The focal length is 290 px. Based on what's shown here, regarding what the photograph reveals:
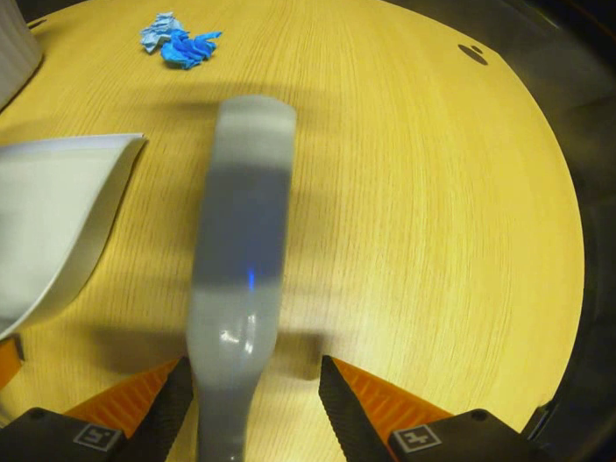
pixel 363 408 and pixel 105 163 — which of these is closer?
pixel 363 408

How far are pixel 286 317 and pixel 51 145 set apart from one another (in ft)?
0.690

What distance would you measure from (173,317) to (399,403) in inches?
4.74

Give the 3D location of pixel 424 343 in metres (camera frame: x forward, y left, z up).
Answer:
(0.154, -0.077, -0.076)

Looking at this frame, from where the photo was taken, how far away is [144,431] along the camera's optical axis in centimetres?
5.9

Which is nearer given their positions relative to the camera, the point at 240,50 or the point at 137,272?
the point at 137,272

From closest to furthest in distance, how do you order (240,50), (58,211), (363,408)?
1. (363,408)
2. (58,211)
3. (240,50)

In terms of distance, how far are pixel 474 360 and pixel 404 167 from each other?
163mm

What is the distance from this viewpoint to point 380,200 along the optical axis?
6.59 inches

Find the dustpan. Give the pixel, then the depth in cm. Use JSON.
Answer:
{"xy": [19, 218], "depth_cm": 11.5}

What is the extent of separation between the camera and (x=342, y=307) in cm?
14.7

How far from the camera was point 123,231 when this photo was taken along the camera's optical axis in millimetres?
132

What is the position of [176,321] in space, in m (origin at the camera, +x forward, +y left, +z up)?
(0.128, 0.068, -0.054)

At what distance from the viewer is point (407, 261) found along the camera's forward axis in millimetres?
162

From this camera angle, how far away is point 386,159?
0.577 ft

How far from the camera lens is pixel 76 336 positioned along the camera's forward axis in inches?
4.34

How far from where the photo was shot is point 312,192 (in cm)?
15.8

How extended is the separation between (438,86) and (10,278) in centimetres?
39.8

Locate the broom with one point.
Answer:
(243, 227)
